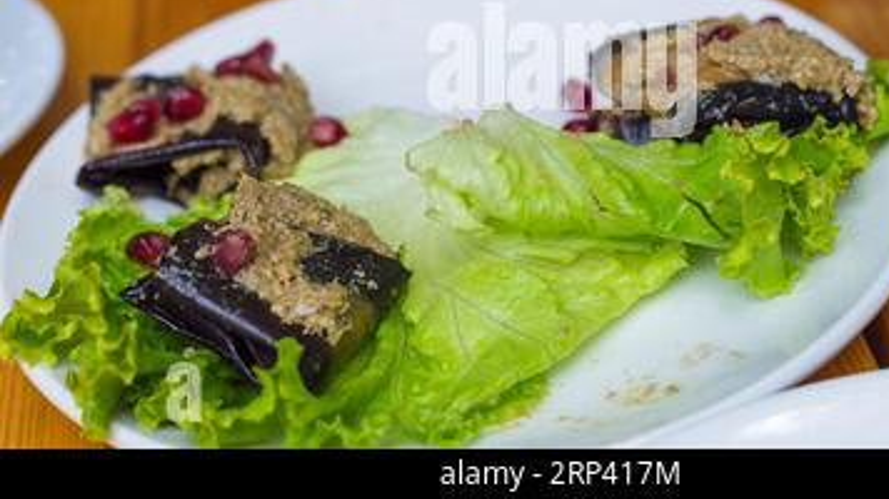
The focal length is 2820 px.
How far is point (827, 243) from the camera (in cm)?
69.8
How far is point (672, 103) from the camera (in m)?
0.726
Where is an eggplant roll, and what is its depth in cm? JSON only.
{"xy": [727, 78], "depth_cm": 72.5}
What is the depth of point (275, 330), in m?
0.656
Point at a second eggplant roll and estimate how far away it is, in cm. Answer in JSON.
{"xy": [273, 280], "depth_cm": 66.9}
